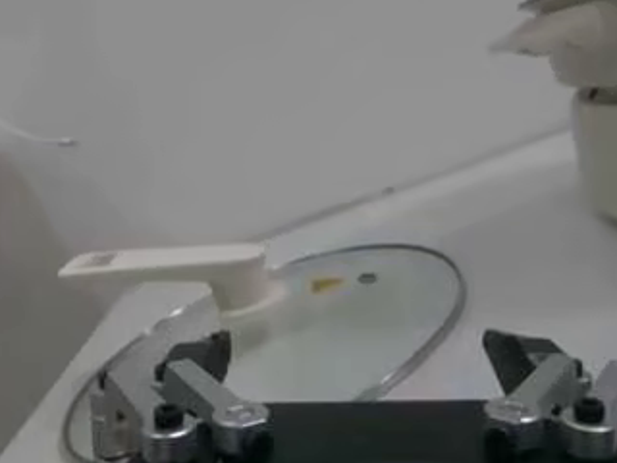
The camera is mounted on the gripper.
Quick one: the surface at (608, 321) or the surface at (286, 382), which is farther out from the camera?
That's the surface at (286, 382).

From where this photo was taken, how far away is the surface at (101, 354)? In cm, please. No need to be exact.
56 cm from the camera.

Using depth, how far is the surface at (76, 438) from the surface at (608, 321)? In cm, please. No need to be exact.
That's roughly 32 cm.

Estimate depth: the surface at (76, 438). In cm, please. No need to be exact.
Maybe 41 cm.

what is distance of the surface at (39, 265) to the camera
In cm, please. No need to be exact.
Estimated at 76 cm.

